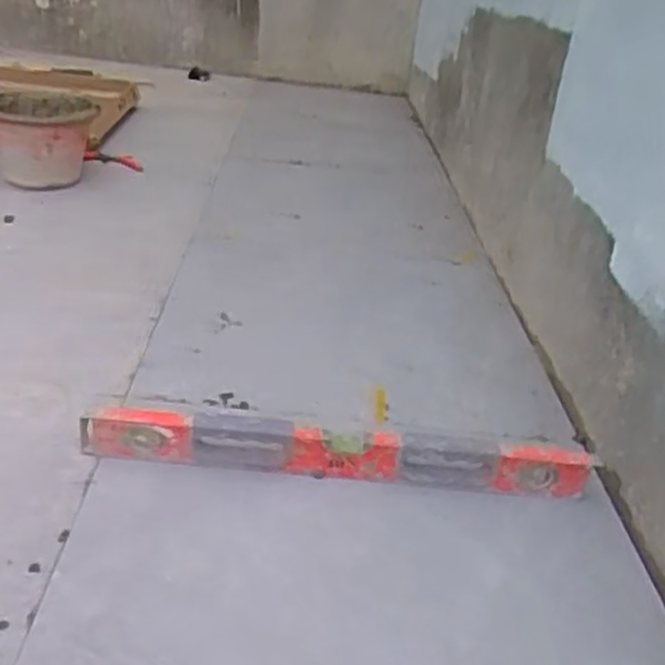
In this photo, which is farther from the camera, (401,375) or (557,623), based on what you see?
(401,375)

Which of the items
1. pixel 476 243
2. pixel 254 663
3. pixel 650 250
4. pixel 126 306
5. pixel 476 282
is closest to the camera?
pixel 254 663

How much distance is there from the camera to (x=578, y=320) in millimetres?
1173

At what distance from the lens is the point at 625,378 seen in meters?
0.953

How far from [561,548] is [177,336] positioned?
1.985 feet

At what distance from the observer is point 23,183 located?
1.609 metres

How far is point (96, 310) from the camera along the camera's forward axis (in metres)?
1.200

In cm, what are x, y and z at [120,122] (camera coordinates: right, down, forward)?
(-59.6, -58.9, 218.9)

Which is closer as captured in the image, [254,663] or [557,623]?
[254,663]

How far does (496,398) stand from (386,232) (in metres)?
0.710

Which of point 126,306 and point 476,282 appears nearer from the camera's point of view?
point 126,306

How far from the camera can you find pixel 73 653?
2.113ft

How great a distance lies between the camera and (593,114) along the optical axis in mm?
1253

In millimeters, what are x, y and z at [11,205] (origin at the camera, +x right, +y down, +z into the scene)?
(-641, -253, 1552)

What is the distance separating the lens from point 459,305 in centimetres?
140.7

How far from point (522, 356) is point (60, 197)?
101.3 cm

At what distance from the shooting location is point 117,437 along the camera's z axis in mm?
875

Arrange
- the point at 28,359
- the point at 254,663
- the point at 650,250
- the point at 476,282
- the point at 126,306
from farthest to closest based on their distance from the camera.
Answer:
1. the point at 476,282
2. the point at 126,306
3. the point at 28,359
4. the point at 650,250
5. the point at 254,663

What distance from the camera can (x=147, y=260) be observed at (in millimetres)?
1372

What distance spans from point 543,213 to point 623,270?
0.392 m

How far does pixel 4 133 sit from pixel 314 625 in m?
1.228

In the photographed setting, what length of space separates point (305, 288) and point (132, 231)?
1.303 ft

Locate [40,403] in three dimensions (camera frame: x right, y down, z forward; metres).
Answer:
(-0.359, 0.087, 0.954)
